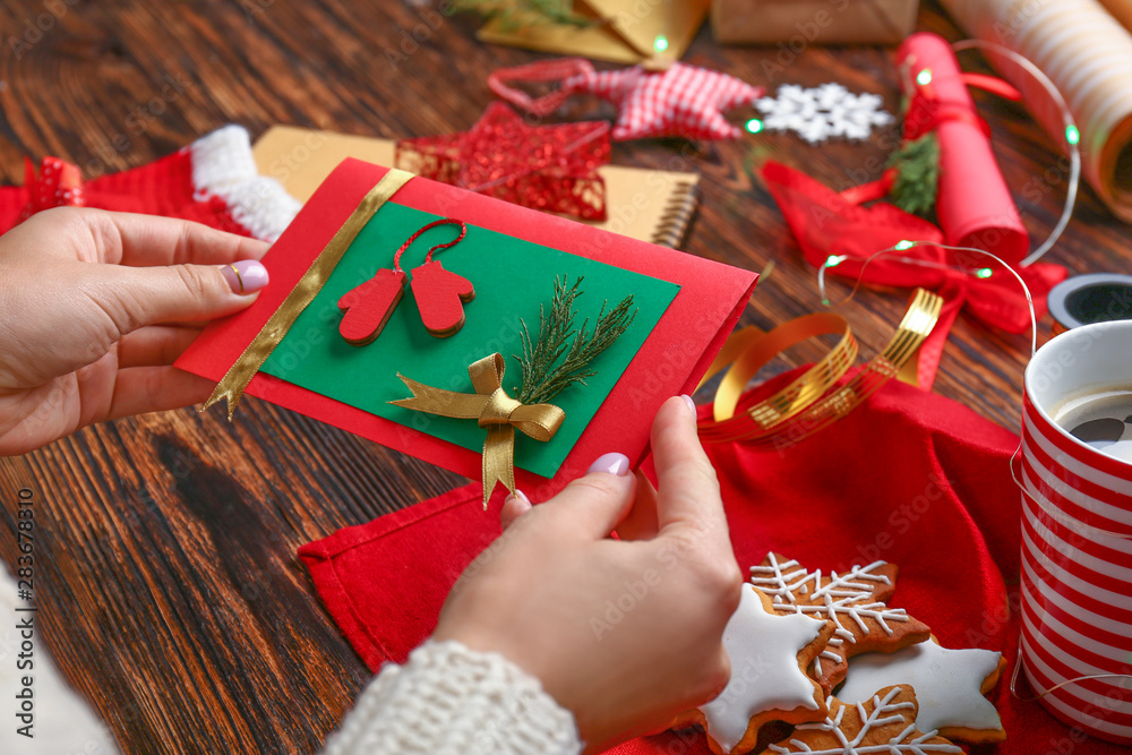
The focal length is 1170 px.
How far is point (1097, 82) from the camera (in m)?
0.53
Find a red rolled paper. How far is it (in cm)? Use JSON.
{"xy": [960, 153], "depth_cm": 54.1}
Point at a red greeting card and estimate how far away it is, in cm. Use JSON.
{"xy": [489, 327], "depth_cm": 40.0}
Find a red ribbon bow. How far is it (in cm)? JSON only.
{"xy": [888, 231], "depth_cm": 51.5}
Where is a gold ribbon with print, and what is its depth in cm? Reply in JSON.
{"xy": [302, 292], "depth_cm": 41.8}
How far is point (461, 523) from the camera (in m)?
0.44
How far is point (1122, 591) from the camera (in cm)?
34.3
